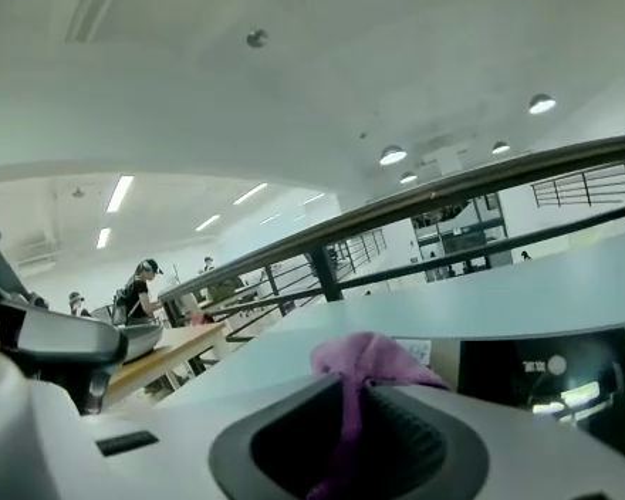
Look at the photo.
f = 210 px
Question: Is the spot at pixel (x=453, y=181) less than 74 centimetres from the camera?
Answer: Yes

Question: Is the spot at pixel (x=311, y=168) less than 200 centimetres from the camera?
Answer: No

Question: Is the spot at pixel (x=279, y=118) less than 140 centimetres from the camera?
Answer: No

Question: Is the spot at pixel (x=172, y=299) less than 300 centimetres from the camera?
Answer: Yes

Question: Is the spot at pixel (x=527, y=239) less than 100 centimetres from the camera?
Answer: Yes

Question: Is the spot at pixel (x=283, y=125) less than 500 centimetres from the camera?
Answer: Yes

